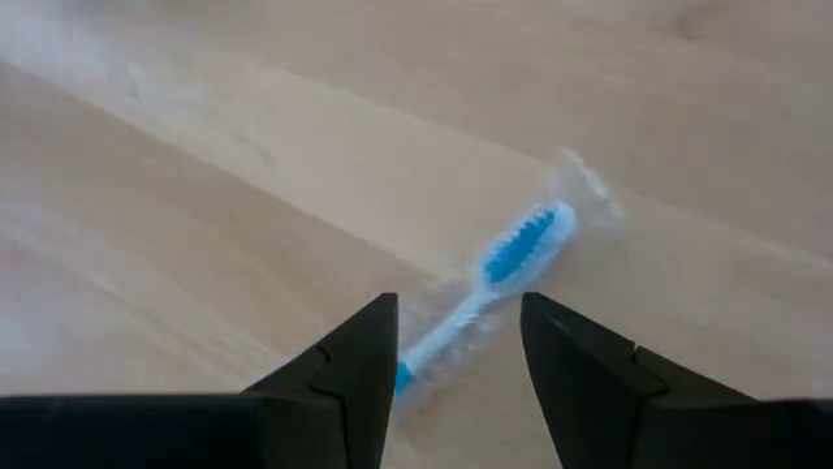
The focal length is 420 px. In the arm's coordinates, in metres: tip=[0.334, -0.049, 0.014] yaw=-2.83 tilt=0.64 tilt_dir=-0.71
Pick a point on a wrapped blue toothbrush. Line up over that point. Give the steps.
Wrapped blue toothbrush: at (501, 282)
Going straight down, the gripper lands at: (476, 309)
Offset right in the image ≈ 0.009 m
Offset up in the image ≈ 0.008 m
Image right, in the arm's axes = (cos(yaw), sin(yaw)) = (cos(-2.83), sin(-2.83)) = (-0.952, -0.307)
Image up, in the arm's axes = (-sin(yaw), cos(yaw)) = (0.307, -0.952)
Move = offset right × image right + offset up × image up = 0.009 × (-0.952, -0.307) + 0.008 × (0.307, -0.952) = (-0.006, -0.010) m
Goal = tip + move = (0.334, -0.049) + (-0.006, -0.010) = (0.328, -0.059) m
Length of the move = √((-0.006)² + (-0.010)²) = 0.012 m
Lined up already (within 0.02 m)? 0.012 < 0.02, so yes
